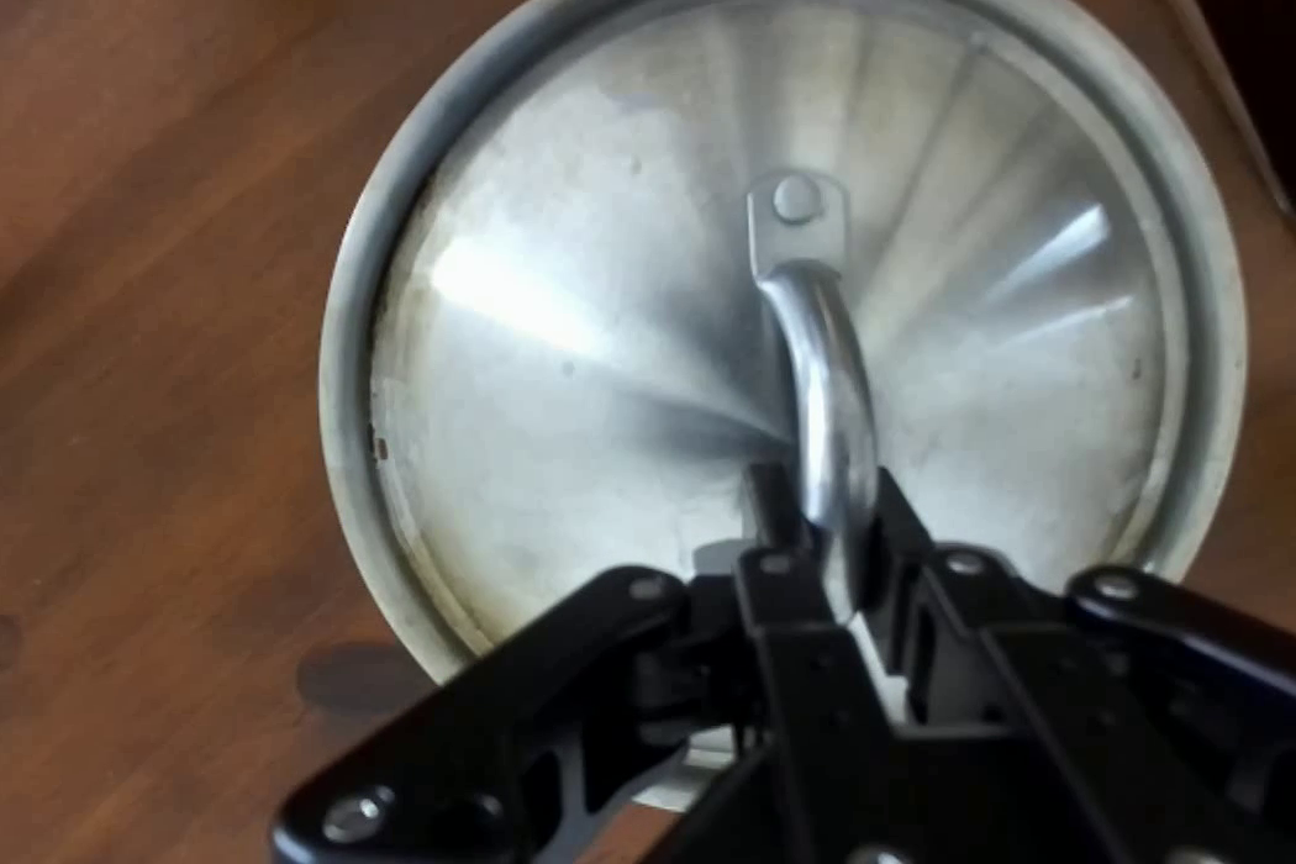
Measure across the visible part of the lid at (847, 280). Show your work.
True size ≈ 18.7 cm
Edge pixels: (324, 353), (1225, 228)
Size in pixels = √((1225 - 324)² + (353 - 228)²) = 910 px
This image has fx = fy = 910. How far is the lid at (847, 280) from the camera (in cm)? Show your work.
Depth = focal length · true size / size in pixels = 910 · 18.7 / 910 = 18.7 cm
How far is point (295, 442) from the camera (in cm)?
25.9
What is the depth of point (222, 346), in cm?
25.1
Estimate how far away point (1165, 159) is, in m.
0.18
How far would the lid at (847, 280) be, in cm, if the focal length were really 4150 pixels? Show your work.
Depth = focal length · true size / size in pixels = 4150 · 18.7 / 910 = 85.3 cm
